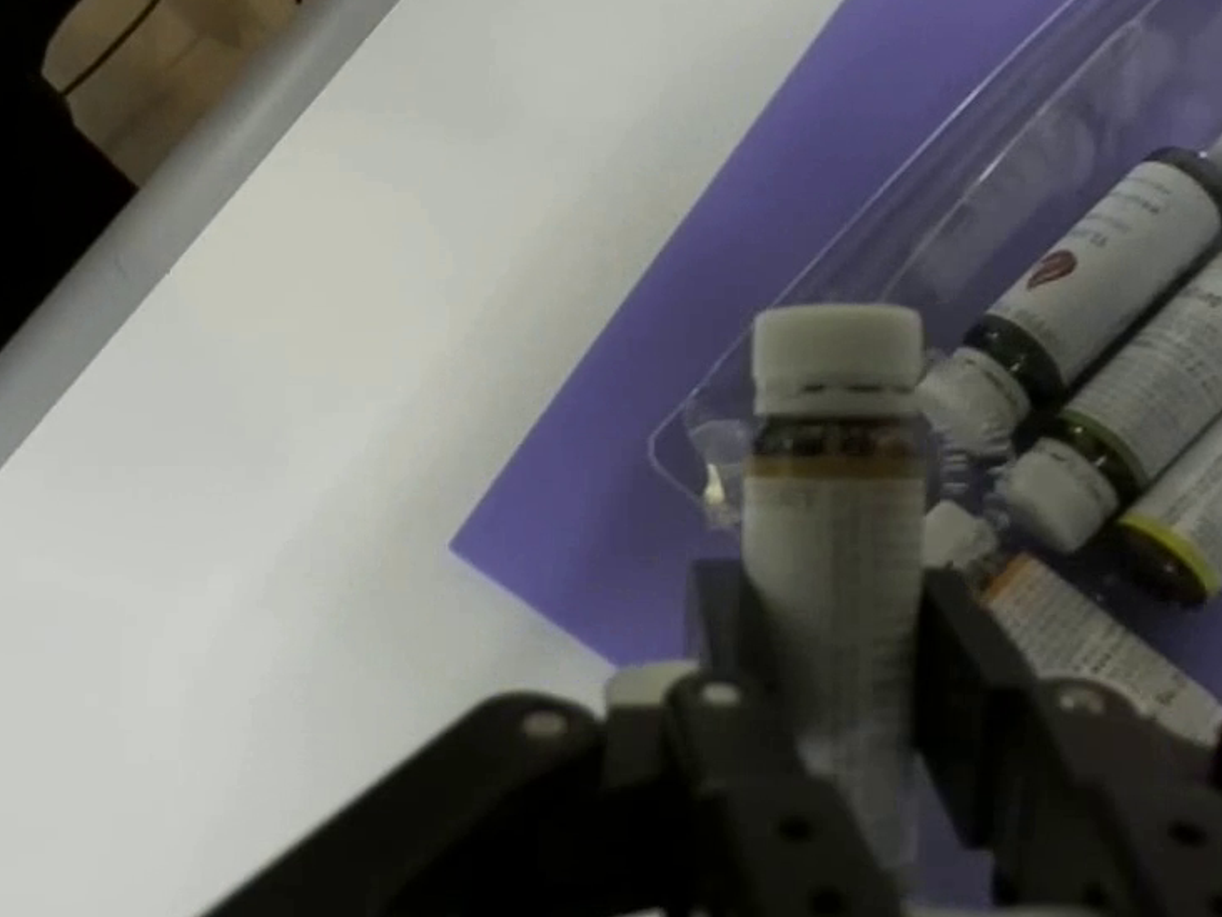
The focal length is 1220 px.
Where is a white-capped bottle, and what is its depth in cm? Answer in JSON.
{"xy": [838, 533], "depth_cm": 15.6}
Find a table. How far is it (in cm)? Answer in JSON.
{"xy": [291, 406], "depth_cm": 31.9}
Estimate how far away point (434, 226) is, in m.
0.327
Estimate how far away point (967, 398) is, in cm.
26.6
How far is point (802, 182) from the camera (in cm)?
31.1
